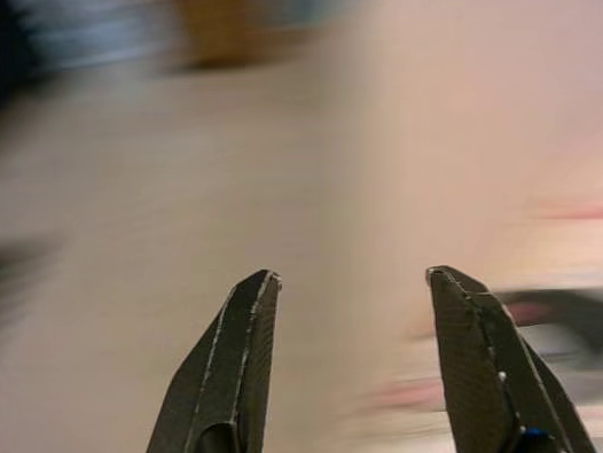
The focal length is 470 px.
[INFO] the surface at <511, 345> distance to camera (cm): 7.5
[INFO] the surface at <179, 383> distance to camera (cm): 7.5
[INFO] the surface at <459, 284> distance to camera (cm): 9.3
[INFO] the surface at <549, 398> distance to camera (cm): 6.8
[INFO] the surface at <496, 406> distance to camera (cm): 7.0
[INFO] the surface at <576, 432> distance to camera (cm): 6.4
